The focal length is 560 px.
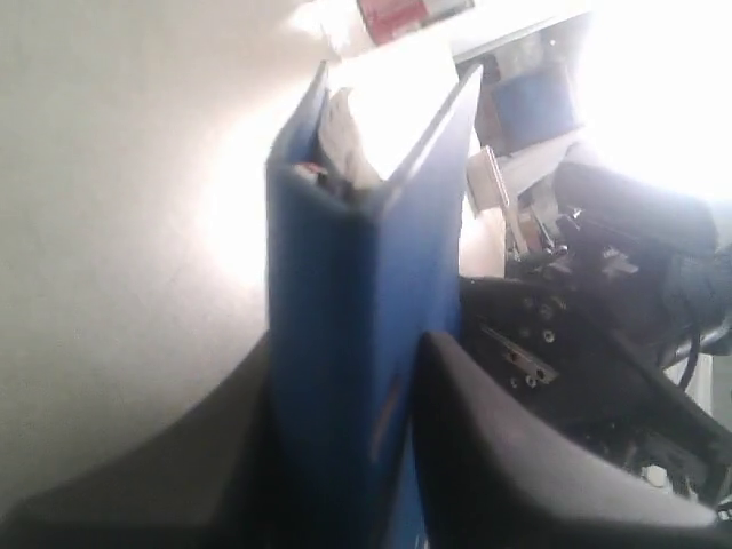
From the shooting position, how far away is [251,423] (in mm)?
80

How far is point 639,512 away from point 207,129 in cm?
25.1

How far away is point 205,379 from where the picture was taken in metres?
0.21

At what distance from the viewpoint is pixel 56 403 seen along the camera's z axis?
150 mm

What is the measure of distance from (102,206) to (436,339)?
13.1 centimetres

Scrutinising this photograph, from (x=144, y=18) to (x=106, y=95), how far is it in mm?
60

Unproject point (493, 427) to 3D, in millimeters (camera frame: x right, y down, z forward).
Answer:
(19, 26, 82)

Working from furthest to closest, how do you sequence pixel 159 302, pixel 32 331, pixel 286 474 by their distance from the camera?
1. pixel 159 302
2. pixel 32 331
3. pixel 286 474

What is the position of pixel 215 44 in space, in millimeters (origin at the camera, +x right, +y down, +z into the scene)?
(-80, -111, 306)

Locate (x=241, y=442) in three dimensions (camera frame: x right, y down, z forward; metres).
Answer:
(-0.016, 0.025, 0.075)

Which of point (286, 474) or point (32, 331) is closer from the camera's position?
point (286, 474)

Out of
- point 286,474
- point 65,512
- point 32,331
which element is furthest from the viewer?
point 32,331

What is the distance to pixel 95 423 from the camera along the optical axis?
6.25 inches

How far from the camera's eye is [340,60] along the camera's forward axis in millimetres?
483

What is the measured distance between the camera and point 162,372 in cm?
19.1

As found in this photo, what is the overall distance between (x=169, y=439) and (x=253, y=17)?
338mm

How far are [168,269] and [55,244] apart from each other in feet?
0.15

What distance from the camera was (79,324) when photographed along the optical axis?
0.17 meters

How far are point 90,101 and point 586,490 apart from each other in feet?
0.67

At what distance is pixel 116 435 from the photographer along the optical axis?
0.16 m

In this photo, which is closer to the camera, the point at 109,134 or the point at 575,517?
the point at 575,517

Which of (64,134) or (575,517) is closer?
(575,517)

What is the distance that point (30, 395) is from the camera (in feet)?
0.47
